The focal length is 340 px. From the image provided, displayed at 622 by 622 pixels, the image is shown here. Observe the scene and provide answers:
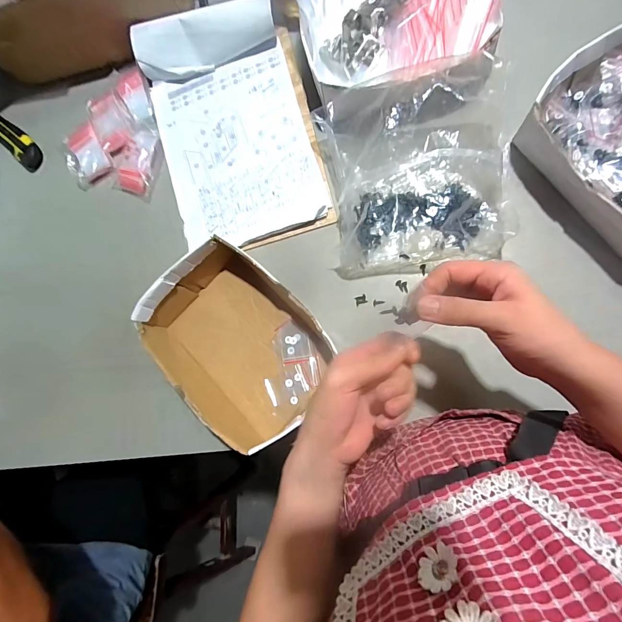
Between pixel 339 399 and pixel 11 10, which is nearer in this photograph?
pixel 339 399

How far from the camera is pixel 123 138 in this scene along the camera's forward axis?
22.63 inches

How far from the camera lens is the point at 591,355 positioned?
0.233 m

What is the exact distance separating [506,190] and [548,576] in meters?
0.409

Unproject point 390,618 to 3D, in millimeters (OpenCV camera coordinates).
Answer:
(46, 174, 177)

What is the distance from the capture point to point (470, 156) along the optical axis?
0.387 meters

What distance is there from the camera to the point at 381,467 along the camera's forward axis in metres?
0.344

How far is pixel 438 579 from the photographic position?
0.596ft

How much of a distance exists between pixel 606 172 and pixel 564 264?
0.356ft

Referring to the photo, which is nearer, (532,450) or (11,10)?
(532,450)

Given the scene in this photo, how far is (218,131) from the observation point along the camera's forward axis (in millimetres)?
545

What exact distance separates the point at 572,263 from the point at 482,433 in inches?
10.52

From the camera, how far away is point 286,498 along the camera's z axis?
0.302m

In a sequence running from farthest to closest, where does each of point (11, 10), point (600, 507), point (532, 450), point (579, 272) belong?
point (11, 10)
point (579, 272)
point (532, 450)
point (600, 507)

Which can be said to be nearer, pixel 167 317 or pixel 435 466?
pixel 435 466

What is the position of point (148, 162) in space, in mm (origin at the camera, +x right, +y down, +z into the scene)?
(-230, -212, 552)

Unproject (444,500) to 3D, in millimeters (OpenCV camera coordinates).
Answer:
(94, 131, 219)

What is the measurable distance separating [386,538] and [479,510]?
0.066 m

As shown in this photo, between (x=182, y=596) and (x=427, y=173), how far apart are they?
1.663 metres

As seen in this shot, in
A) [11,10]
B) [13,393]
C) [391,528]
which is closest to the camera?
[391,528]

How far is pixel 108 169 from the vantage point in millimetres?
573

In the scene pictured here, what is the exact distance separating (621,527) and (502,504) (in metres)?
0.059

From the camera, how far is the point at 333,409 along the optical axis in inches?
10.82
